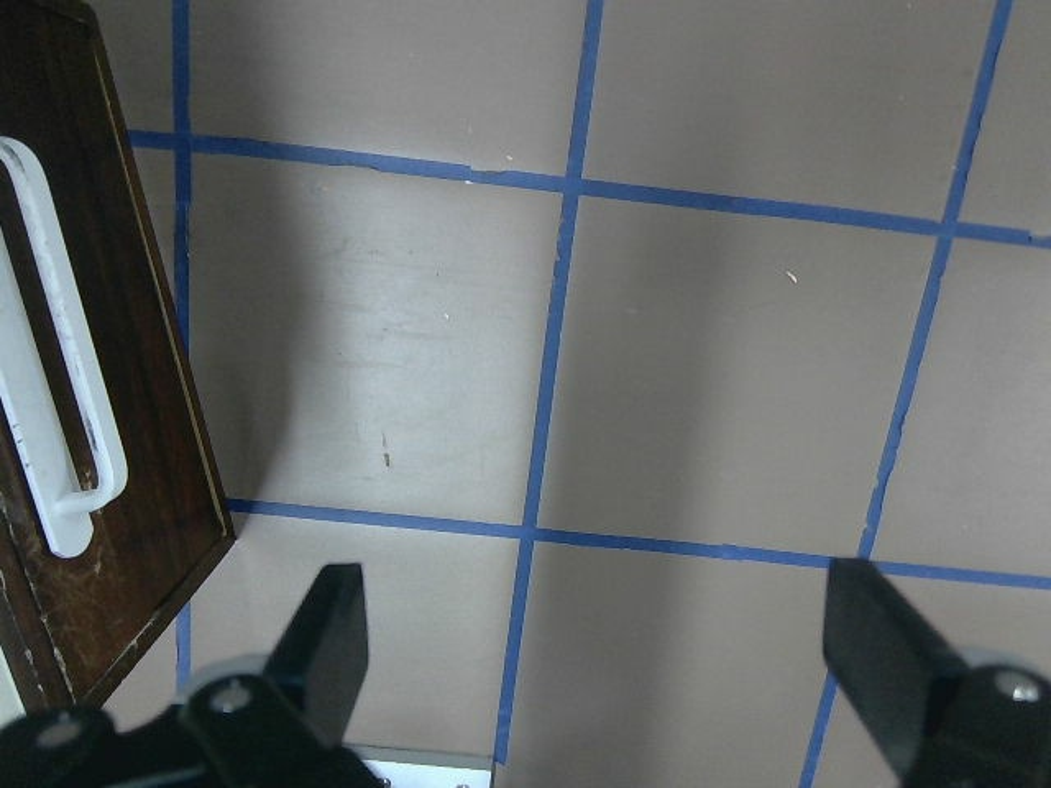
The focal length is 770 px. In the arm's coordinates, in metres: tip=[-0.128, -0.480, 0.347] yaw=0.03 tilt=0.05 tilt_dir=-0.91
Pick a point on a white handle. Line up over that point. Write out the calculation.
White handle: at (63, 504)
Going straight down, the gripper lands at: (552, 319)
Offset right in the picture ≈ -0.218 m
Offset up in the picture ≈ -0.049 m
Picture right, in the arm's axes = (cos(yaw), sin(yaw)) = (cos(0.03), sin(0.03)) = (1.000, 0.030)
Picture up, in the arm's axes = (-sin(yaw), cos(yaw)) = (-0.030, 1.000)
Move = offset right × picture right + offset up × picture up = -0.218 × (1.000, 0.030) + (-0.049) × (-0.030, 1.000) = (-0.217, -0.056) m
Goal = tip + move = (-0.128, -0.480) + (-0.217, -0.056) = (-0.345, -0.536) m
Length of the move = √((-0.217)² + (-0.056)²) = 0.224 m
Lined up before moving (within 0.02 m)? 0.224 ≥ 0.02, so no
